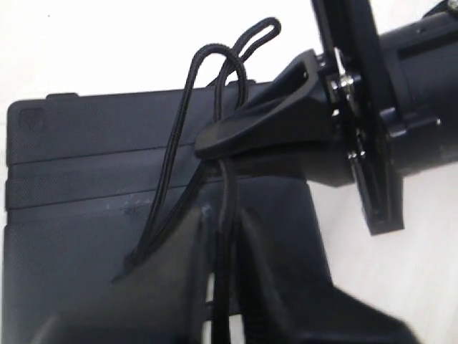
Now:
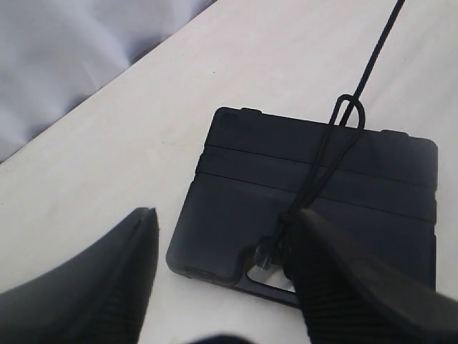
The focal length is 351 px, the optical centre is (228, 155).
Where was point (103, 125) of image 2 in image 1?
out of view
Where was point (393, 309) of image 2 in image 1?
on the gripper
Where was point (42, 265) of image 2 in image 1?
out of view
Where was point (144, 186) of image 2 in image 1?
out of view
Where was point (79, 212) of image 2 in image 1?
out of view
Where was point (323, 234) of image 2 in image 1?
on the gripper
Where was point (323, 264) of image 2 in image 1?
on the gripper
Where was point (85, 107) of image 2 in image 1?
out of view
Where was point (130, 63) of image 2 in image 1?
out of view
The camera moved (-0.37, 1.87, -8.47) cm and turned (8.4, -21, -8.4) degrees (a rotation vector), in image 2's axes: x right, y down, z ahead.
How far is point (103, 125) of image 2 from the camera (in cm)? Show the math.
In image 1: out of view, so can't triangulate
Depth: about 54.7 cm
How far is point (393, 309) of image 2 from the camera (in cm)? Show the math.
In image 1: it moves with the camera, so can't triangulate
Depth: about 7.0 cm
